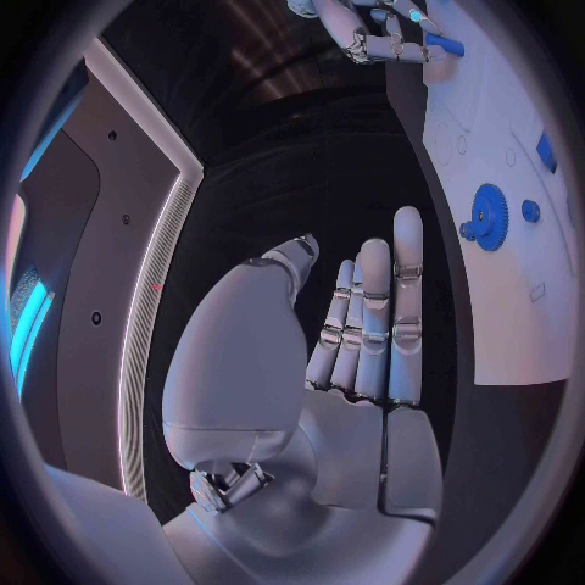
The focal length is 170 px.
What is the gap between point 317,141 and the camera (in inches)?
34.30

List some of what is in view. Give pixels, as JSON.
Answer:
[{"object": "gear", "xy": [490, 216]}]

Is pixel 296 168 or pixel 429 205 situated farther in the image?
pixel 296 168

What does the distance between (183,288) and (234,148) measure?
108.0 cm

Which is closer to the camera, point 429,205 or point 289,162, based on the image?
point 429,205

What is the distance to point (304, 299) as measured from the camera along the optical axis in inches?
27.06

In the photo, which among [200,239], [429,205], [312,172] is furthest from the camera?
[200,239]

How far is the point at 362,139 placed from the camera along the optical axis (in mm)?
758

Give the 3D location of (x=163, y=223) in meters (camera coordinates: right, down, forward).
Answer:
(-1.183, -0.507, 1.175)

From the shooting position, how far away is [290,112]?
1.004 metres

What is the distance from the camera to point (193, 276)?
1022 millimetres

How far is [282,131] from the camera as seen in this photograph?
1.029m

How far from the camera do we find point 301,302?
685 mm

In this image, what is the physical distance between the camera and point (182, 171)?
4.095 feet

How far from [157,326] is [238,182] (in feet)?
3.740

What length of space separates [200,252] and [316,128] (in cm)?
105.5

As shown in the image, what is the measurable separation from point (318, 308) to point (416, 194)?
628 millimetres

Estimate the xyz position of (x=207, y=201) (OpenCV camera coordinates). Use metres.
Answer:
(-0.708, -0.601, 1.168)
